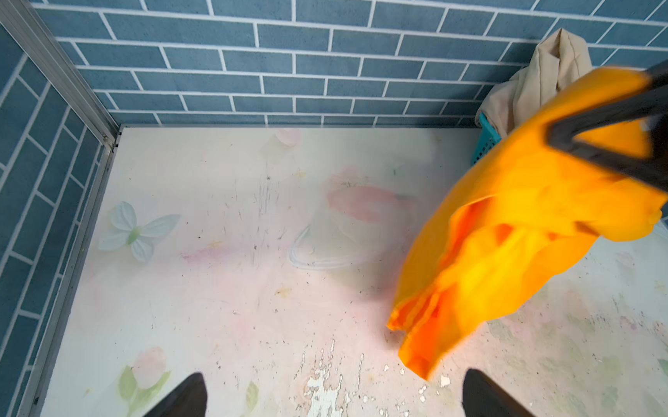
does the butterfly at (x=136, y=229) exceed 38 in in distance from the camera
nope
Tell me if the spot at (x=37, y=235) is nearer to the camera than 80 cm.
yep
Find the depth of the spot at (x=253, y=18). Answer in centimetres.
About 41.4 cm from the camera.
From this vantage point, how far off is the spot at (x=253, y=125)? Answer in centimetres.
Close to 56.6 cm.
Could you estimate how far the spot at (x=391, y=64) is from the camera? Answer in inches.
I'd estimate 20.2 in.
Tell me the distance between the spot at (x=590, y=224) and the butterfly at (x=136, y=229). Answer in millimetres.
They're about 552 mm apart.
